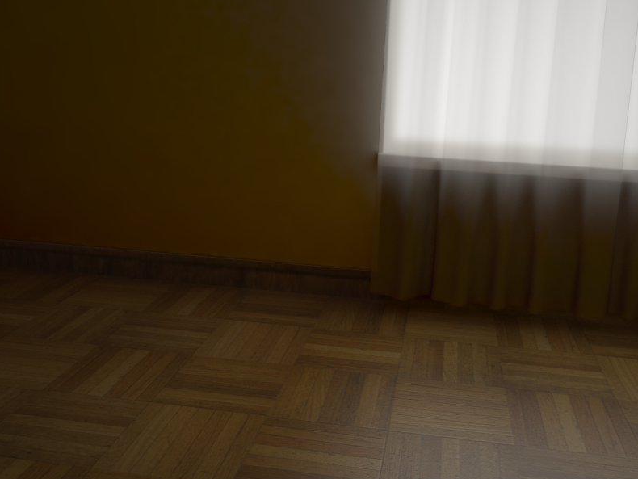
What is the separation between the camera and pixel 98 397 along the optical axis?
5.44ft

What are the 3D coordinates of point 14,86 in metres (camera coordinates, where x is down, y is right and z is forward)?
(-0.52, -1.03, 2.40)

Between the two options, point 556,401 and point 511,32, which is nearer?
point 556,401

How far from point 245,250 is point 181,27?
76cm

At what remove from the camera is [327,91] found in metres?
2.21

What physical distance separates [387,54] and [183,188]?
2.67 feet

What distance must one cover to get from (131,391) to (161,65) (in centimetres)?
109

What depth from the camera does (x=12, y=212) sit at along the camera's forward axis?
8.24ft

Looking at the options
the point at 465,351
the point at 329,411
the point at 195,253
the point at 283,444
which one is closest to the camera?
the point at 283,444

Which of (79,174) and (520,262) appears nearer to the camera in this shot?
(520,262)

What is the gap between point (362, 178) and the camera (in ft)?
7.41

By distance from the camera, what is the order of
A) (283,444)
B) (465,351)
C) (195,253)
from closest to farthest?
(283,444) < (465,351) < (195,253)

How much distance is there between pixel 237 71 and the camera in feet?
7.38

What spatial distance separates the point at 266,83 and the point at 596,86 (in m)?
1.00

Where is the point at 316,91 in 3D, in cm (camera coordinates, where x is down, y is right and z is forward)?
(-47, -1, 222)

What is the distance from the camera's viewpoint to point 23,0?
232cm

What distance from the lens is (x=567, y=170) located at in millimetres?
2064

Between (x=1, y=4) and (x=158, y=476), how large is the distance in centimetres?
173

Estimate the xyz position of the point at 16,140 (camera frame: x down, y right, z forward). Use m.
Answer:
(-0.34, -1.03, 2.45)

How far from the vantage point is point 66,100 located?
2379 millimetres

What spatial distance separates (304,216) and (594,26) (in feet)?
3.46

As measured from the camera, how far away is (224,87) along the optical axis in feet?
7.45
